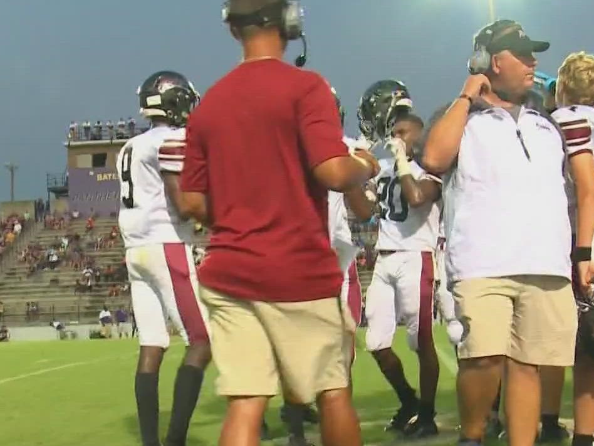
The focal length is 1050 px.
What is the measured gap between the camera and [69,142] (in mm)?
58616

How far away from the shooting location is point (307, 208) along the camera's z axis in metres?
3.80

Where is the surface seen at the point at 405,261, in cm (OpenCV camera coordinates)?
(70, 25, 678)

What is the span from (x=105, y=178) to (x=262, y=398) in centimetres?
5265

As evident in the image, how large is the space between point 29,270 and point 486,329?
4079cm

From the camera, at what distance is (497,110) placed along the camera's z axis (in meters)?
4.66

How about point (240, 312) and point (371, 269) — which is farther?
point (371, 269)

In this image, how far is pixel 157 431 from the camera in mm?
5770

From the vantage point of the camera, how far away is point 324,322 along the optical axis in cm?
379

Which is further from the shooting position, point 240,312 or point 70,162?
point 70,162

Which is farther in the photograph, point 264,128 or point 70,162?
point 70,162

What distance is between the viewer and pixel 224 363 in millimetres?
3773

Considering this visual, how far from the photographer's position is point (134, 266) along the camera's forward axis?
5.88 meters

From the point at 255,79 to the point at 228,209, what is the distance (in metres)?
0.48

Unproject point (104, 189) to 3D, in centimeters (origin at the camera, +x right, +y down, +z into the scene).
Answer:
(-1001, -172, 5557)

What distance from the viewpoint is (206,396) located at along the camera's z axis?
9931 millimetres

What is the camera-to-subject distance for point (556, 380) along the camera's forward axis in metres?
5.86

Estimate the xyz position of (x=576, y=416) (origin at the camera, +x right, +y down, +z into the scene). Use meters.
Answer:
(1.38, 0.96, 5.11)

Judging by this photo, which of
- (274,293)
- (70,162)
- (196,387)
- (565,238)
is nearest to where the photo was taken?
(274,293)

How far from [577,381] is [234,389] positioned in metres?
2.13

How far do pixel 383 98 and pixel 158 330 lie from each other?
2021 mm

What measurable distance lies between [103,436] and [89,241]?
131ft

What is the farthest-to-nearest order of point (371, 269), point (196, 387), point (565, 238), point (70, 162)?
1. point (70, 162)
2. point (371, 269)
3. point (196, 387)
4. point (565, 238)
